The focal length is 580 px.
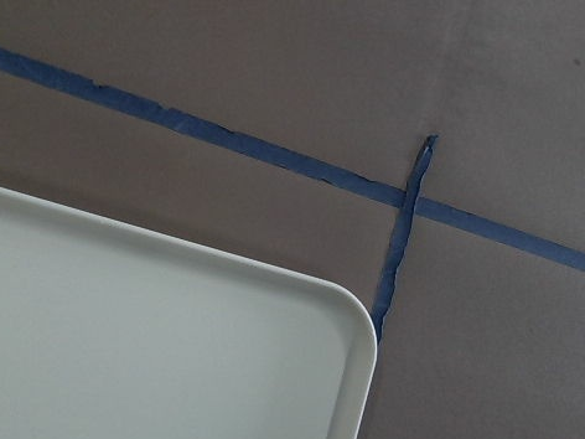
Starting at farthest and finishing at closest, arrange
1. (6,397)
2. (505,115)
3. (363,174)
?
(505,115) > (363,174) > (6,397)

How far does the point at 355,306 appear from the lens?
0.944ft

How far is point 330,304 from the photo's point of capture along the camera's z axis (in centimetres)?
28.8

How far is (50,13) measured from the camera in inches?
10.62

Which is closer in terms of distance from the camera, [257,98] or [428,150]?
[257,98]

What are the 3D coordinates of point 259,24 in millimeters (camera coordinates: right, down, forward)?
(-16, -98, 295)

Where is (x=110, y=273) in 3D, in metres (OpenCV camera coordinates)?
(-0.084, 0.025, 0.267)

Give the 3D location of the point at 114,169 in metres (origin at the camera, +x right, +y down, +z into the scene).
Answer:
(-0.084, -0.023, 0.272)

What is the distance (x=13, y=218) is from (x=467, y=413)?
0.252 metres

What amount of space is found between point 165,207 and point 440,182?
0.147 meters

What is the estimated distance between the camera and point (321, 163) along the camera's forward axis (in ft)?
0.978

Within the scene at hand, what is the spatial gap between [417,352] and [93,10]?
23.5cm

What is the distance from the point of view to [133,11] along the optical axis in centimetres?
27.9

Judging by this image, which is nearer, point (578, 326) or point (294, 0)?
point (294, 0)

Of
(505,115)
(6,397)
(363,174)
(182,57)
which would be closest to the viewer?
(6,397)

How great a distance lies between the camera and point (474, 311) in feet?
1.038

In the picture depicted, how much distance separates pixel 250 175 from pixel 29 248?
108 millimetres

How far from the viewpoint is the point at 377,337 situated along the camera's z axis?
0.986ft

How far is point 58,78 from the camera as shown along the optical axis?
269mm

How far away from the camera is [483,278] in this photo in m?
0.319

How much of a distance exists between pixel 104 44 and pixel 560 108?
25.2cm

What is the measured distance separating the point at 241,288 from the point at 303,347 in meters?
0.044
